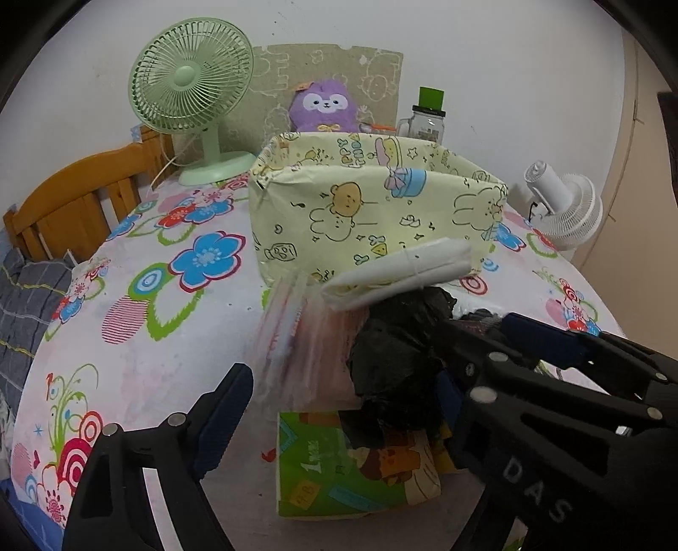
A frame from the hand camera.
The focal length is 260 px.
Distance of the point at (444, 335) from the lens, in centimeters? 10.9
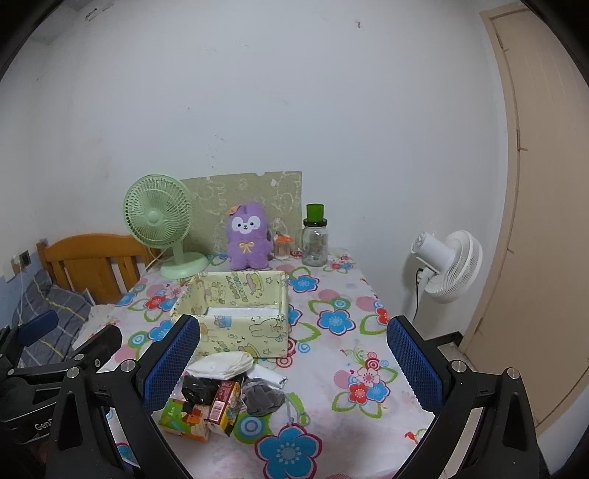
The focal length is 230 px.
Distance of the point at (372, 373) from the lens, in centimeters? 32.4
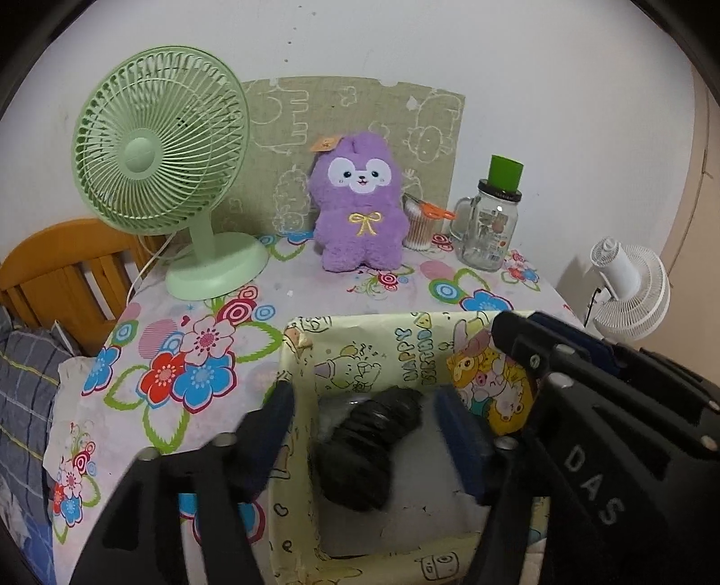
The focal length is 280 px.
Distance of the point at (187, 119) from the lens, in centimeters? 16.4
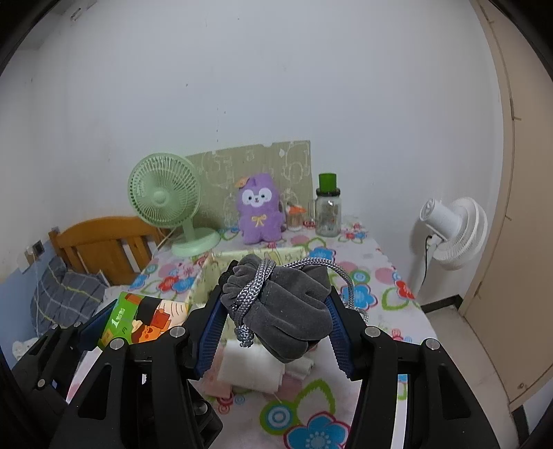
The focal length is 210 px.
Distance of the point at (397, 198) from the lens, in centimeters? 71.9
